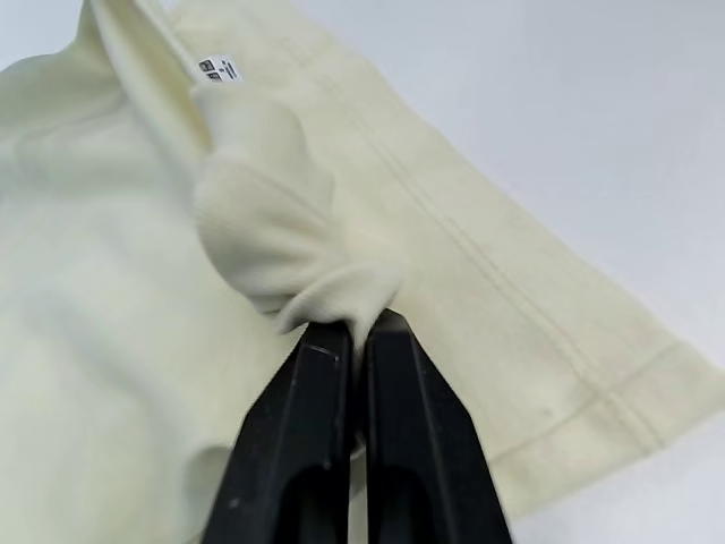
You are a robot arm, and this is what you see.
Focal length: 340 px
<question>What's the camera depth reading for the surface at x=418, y=136?</question>
<answer>From the viewpoint of this photo, the surface at x=418, y=136 is 5.2 inches away.</answer>
<question>Measure the straight-line distance from the surface at x=566, y=439 to the surface at x=532, y=286.</question>
<answer>The surface at x=566, y=439 and the surface at x=532, y=286 are 1.5 inches apart.</answer>
<question>Please report the distance between the lens and the surface at x=513, y=346.</question>
<answer>Relative to the camera, the surface at x=513, y=346 sits at a depth of 3.5 inches.</answer>
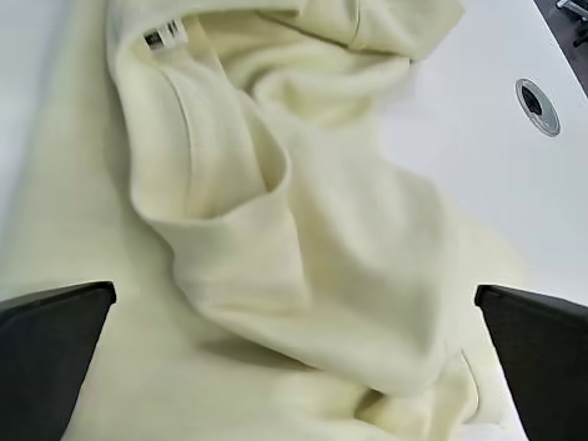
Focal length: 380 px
<question>What's the camera depth reading for the surface at x=559, y=431?</question>
<answer>From the viewpoint of this photo, the surface at x=559, y=431 is 2.5 inches away.</answer>
<question>Measure the straight-line distance from the surface at x=432, y=430 to the surface at x=559, y=431.</question>
<answer>The surface at x=432, y=430 and the surface at x=559, y=431 are 3.4 inches apart.</answer>
<question>Please report the distance between the lens and the surface at x=286, y=277.</question>
<answer>Relative to the camera, the surface at x=286, y=277 sits at a depth of 4.6 inches.</answer>
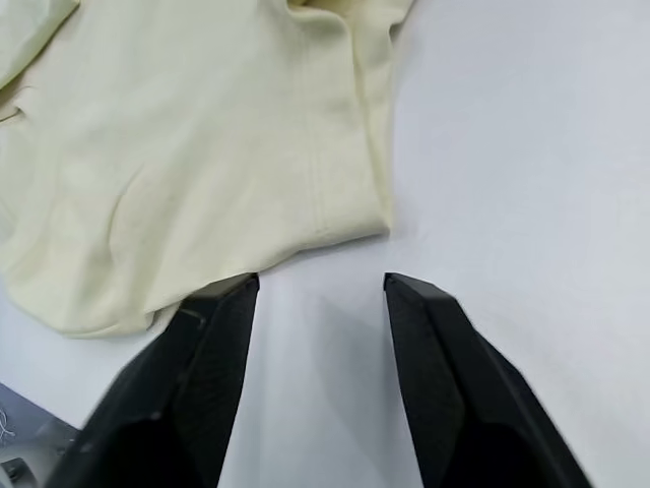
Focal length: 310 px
<question>What's the camera depth reading for the surface at x=132, y=333?</question>
<answer>From the viewpoint of this photo, the surface at x=132, y=333 is 6.1 inches away.</answer>
<question>Measure the straight-line distance from the surface at x=94, y=265 to the surface at x=271, y=136.</question>
<answer>The surface at x=94, y=265 and the surface at x=271, y=136 are 4.7 inches apart.</answer>
<question>Please report the distance between the lens and the surface at x=265, y=429.</question>
<answer>Relative to the camera, the surface at x=265, y=429 sits at a depth of 4.7 inches.</answer>
